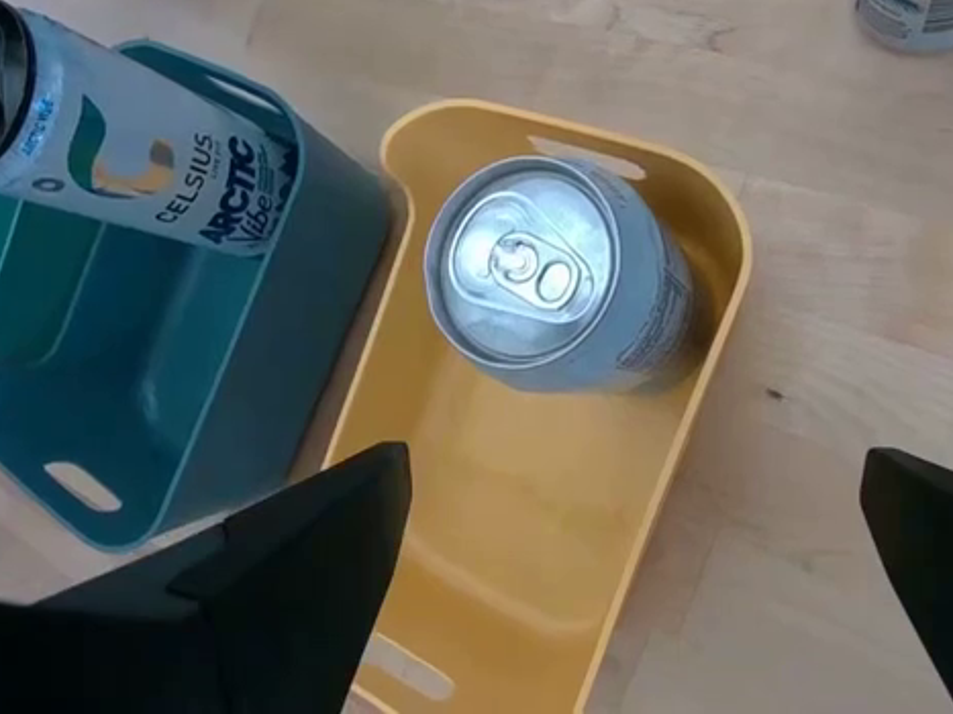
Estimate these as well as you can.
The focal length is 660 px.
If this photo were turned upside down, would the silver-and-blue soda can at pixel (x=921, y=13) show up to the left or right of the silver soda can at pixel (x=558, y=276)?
Left
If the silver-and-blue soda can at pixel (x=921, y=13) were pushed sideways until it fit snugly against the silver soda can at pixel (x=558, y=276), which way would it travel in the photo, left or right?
Left
